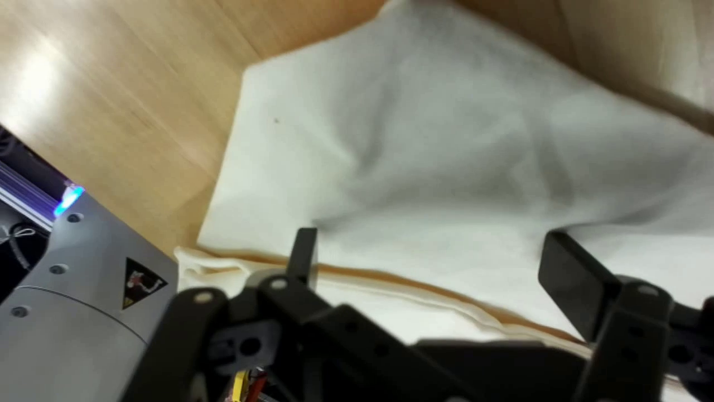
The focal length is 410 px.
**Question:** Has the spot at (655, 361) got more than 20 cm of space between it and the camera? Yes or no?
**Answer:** no

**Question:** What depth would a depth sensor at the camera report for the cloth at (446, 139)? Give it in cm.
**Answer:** 12.5

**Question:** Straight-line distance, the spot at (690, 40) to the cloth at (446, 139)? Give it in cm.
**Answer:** 7.3

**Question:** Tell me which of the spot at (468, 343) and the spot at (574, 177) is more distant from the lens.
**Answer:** spot at (574, 177)

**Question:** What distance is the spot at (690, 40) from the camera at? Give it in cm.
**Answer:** 11.6

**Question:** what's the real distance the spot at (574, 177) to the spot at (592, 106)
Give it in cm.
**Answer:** 2.6

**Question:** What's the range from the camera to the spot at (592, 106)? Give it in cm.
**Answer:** 11.4

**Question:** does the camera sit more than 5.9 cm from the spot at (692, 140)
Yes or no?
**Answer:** yes

